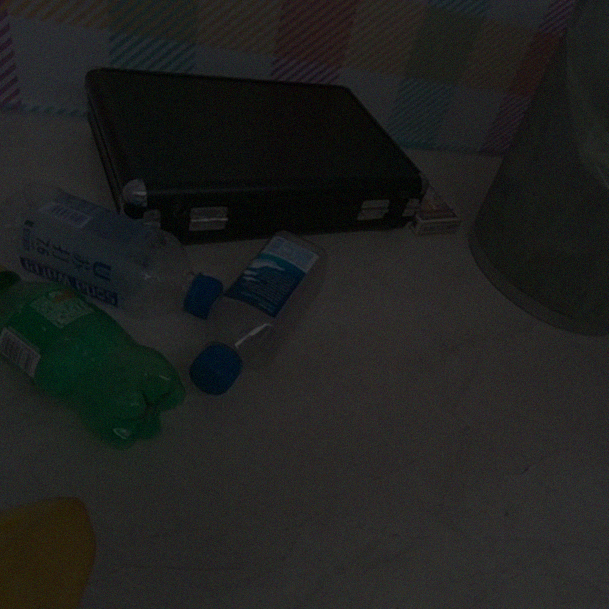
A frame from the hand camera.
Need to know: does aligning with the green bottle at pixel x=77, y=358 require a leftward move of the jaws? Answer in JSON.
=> {"estimate": true}
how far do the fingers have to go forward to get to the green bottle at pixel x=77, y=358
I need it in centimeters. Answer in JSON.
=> {"estimate_cm": 20.1}
